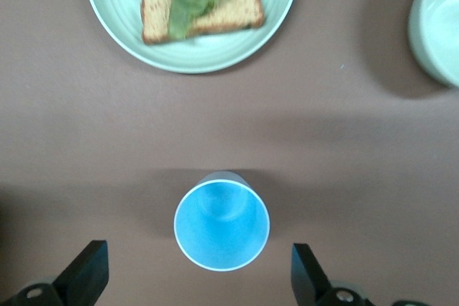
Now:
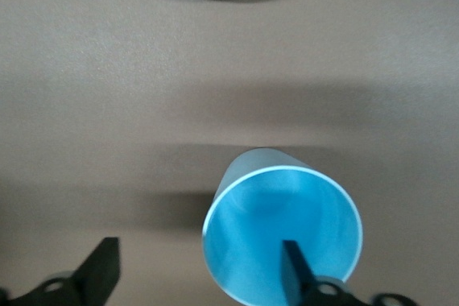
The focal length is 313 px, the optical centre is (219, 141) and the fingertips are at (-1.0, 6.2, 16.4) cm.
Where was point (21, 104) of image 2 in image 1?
[58, 142]
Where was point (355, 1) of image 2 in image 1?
[277, 74]
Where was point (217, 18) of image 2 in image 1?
[188, 87]
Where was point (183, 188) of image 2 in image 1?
[169, 199]
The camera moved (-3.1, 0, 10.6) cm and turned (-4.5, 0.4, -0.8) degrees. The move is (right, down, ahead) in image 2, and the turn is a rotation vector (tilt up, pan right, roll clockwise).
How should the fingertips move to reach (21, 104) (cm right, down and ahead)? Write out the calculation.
Same point in image 1: (58, 142)
Lens distortion: small
Without the rotation = (58, 142) rotated by (4.5, -0.4, 0.8) degrees = (55, 115)
Shift in x = 55 - 21 = 34 px
Pixels from centre = 55 - 219 = -164 px
Depth = (focal length * move right - pixels from centre * move ahead) / shift = (313 * (-3.1) - (-164) * 10.6) / 34 = (-970.3 - (-1738.4)) / 34 = 768.1 / 34 = 22.6 cm
Right of the camera ~ -14.5 cm
Down from the camera ~ -2.8 cm
From the fingertips = (right, down, depth) - fingertips = (-14.5, -2.8, 22.6) - (-1.0, 6.2, 16.4) = (-13.5, -9.0, 6.2) cm
If I closed now, would that point be between the fingertips? no
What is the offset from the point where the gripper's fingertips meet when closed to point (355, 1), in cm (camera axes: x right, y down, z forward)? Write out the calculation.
Same point in image 1: (277, 74)
Lens distortion: small
Without the rotation = (277, 74) rotated by (4.5, -0.4, 0.8) degrees = (277, 49)
Shift in x = 277 - 355 = -78 px
Pixels from centre = 277 - 219 = 58 px
Depth = (focal length * move right - pixels from centre * move ahead) / shift = (313 * (-3.1) - 58 * 10.6) / (-78) = (-970.3 - 614.8) / (-78) = -1585.1 / (-78) = 20.3 cm
Right of the camera = (x - centre x) * depth / focal length = (355 - 219) * 20.3 / 313 = 8.8 cm
Down from the camera = (y - centre y) * depth / focal length = (1 - 141) * 20.3 / 313 = -9.1 cm
From the fingertips = (right, down, depth) - fingertips = (8.8, -9.1, 20.3) - (-1.0, 6.2, 16.4) = (9.8, -15.3, 3.9) cm
If I closed now, would that point be between the fingertips? no
